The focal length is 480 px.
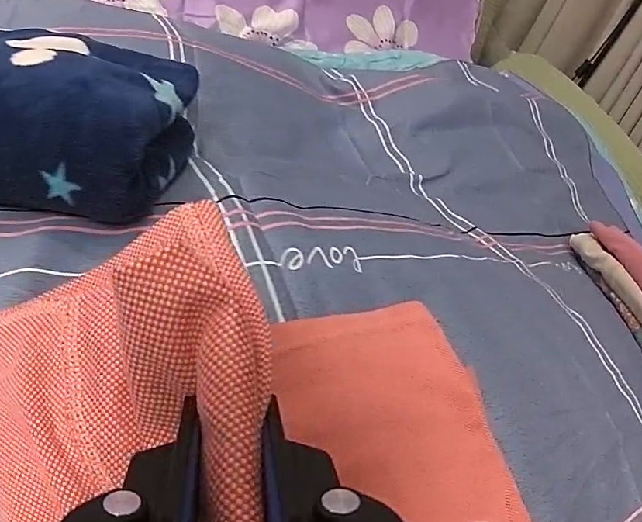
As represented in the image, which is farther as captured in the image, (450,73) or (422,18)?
(422,18)

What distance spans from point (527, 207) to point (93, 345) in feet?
2.067

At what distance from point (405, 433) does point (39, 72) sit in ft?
1.000

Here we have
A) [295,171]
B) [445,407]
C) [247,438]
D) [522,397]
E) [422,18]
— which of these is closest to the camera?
[247,438]

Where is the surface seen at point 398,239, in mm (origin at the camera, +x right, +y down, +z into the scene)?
(66, -19, 402)

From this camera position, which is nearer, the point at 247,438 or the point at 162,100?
the point at 247,438

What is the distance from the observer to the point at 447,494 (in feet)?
0.767

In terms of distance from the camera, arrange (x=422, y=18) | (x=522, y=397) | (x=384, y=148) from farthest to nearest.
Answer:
(x=422, y=18), (x=384, y=148), (x=522, y=397)

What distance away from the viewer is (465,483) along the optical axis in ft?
0.793

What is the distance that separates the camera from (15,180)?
0.787 ft

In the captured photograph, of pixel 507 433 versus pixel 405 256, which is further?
pixel 405 256

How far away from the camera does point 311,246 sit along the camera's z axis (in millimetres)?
340

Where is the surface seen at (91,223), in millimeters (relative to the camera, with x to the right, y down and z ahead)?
(-144, -25, 275)

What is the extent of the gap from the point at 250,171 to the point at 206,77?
0.610 ft

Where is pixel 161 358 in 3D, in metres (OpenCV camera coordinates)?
(-0.042, 0.026, 0.119)

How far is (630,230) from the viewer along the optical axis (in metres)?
0.734

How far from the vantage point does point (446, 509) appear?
8.96 inches

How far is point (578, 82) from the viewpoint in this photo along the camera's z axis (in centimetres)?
112.4

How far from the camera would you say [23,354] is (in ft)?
0.468

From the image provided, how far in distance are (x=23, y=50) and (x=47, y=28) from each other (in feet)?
0.871

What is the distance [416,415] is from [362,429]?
37 millimetres

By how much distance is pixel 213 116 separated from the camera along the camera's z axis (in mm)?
502

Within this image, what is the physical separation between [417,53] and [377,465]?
32.71 inches
